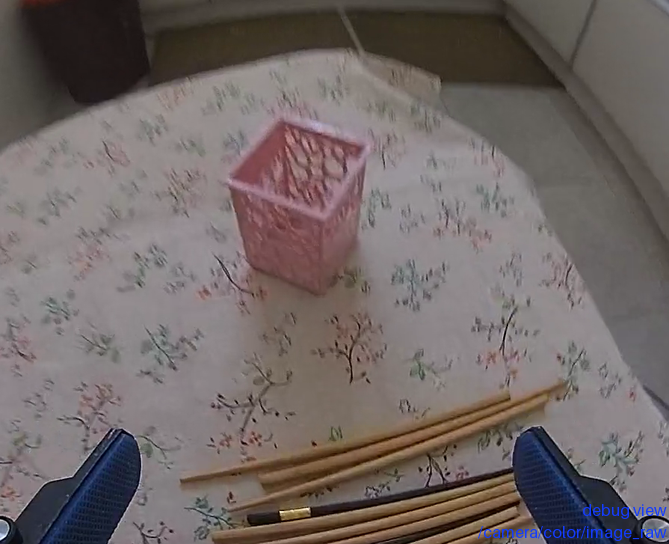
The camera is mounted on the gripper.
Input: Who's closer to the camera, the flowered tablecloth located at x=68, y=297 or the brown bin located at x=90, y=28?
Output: the flowered tablecloth
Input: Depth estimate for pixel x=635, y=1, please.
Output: 25.4 inches
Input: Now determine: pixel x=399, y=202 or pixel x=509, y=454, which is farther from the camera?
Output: pixel x=399, y=202
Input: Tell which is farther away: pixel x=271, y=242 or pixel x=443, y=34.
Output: pixel x=443, y=34
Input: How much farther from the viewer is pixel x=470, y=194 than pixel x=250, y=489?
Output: 5.9 inches
